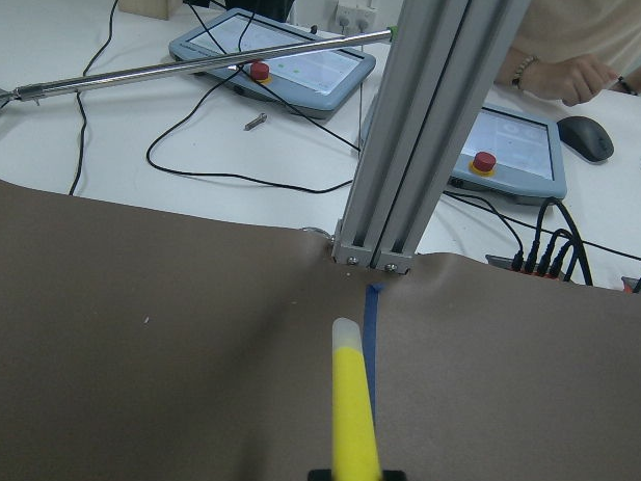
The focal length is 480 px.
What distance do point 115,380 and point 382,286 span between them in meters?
0.210

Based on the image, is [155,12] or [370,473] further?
[155,12]

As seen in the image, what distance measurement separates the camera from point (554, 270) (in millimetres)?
544

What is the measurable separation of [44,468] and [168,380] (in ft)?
0.266

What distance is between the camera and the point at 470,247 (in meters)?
0.610

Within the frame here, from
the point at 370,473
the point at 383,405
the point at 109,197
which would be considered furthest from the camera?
the point at 109,197

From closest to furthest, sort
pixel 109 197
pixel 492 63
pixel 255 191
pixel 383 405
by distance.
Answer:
pixel 492 63 < pixel 383 405 < pixel 109 197 < pixel 255 191

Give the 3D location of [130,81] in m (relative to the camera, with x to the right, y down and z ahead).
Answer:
(-0.268, -0.224, 0.681)

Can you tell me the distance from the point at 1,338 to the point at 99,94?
1.607 feet

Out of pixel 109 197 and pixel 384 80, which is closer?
pixel 384 80

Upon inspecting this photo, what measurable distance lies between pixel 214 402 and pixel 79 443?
3.13 inches

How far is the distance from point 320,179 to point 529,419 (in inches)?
16.05

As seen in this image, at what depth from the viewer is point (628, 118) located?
951 mm

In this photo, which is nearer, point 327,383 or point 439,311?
point 327,383

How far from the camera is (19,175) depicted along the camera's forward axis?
0.568 meters

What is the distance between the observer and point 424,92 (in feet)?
0.973

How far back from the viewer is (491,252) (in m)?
0.608

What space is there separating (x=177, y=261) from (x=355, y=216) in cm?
14.6

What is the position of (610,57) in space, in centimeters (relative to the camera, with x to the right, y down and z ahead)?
(58.2, -36.8, 96.2)

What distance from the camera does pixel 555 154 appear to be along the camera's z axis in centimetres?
73.3

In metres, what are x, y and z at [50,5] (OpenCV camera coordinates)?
(-0.485, -0.422, 0.864)

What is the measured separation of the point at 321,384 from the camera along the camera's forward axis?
13.07 inches

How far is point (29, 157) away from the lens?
591 millimetres
